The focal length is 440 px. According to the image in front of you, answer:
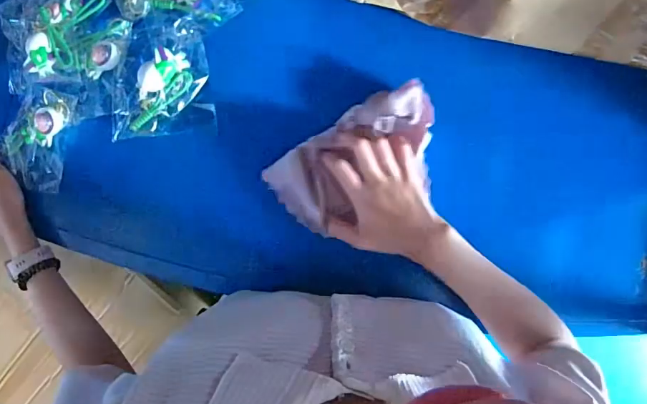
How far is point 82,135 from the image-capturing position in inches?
16.89

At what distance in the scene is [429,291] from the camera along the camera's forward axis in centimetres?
43.1

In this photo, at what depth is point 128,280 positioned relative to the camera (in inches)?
28.79

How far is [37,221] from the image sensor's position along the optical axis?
1.407 ft

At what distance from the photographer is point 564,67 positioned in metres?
0.48

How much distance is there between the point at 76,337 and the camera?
0.38 metres

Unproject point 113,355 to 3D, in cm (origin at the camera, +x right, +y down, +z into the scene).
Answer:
(-20.7, 16.6, 39.5)

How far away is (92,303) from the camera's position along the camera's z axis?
648 mm

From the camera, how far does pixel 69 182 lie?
17.04 inches

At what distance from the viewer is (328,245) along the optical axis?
0.44 metres

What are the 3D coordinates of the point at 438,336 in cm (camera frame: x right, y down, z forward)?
(8.1, 9.6, 29.5)

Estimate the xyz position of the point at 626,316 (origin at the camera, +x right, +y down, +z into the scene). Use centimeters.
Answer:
(41.4, 17.4, 48.4)
